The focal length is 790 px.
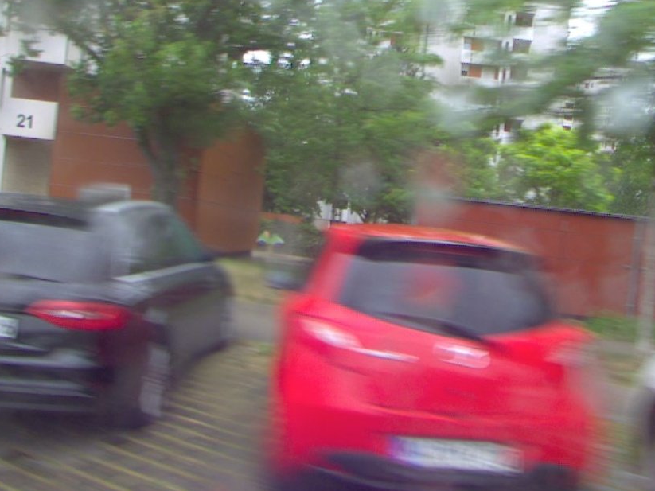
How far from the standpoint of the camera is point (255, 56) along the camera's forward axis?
14.4 metres

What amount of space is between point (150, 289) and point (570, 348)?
2428 millimetres

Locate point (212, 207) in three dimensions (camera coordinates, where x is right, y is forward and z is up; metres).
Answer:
(-2.61, 18.31, 0.84)

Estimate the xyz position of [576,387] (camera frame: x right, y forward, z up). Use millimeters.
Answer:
(1204, 3714, -660)

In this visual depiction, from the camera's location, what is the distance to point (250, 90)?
1332 cm

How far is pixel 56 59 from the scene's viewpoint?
28.8 metres

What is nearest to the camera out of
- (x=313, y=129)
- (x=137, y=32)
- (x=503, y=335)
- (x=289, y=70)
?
(x=503, y=335)

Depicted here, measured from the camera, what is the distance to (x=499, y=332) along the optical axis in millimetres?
3627

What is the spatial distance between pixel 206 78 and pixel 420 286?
11.0m

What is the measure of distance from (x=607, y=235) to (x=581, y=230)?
1.87ft

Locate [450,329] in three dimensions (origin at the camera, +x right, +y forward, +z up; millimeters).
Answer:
(579, 3670, -382)

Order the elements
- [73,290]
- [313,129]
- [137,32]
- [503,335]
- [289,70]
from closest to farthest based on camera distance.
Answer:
[503,335] → [73,290] → [137,32] → [289,70] → [313,129]

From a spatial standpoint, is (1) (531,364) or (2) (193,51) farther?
(2) (193,51)

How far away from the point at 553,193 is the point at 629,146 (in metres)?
17.3

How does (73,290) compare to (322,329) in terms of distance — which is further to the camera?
(73,290)

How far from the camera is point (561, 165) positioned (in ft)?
82.2

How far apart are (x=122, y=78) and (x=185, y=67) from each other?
1.79m

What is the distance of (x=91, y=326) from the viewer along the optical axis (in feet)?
14.6

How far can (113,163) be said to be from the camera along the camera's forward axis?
17.3 m

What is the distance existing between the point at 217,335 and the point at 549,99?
14.1ft

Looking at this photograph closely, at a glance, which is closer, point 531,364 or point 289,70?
point 531,364

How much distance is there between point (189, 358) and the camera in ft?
23.4

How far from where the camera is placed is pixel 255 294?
13.1 metres
